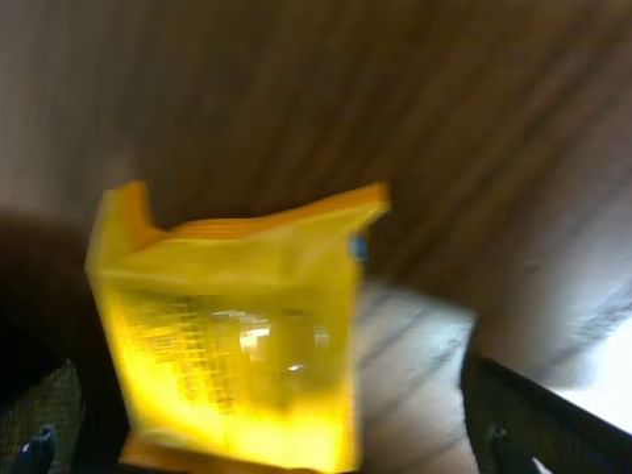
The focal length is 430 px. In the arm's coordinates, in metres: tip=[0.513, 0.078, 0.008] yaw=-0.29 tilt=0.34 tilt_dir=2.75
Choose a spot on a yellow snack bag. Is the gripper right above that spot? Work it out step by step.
Yellow snack bag: pixel (225, 291)
Where the gripper would land: (266, 391)
Error right in the picture: about -0.004 m
Error up in the picture: about 0.029 m
Picture right, in the arm's axes = (cos(yaw), sin(yaw)) = (cos(-0.29), sin(-0.29)) = (0.958, -0.286)
Picture up, in the arm's axes = (-sin(yaw), cos(yaw)) = (0.286, 0.958)
Move = error right * picture right + error up * picture up = -0.004 * (0.958, -0.286) + 0.029 * (0.286, 0.958) = (0.004, 0.029) m
Target = tip + move = (0.513, 0.078) + (0.004, 0.029) = (0.517, 0.107) m
Length of the move = sqrt(0.004^2 + 0.029^2) = 0.029 m
Lined up (within 0.02 m)? 0.029 >= 0.02, so no
